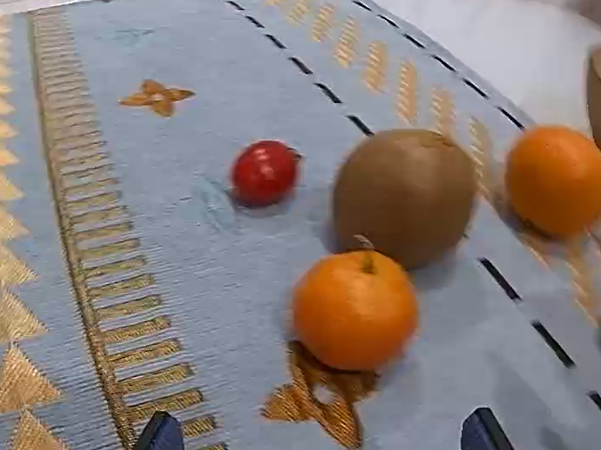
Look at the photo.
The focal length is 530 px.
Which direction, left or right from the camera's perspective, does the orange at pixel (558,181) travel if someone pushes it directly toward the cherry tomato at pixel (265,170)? Left.
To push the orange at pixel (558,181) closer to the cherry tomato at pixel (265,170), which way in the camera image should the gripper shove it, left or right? Left.
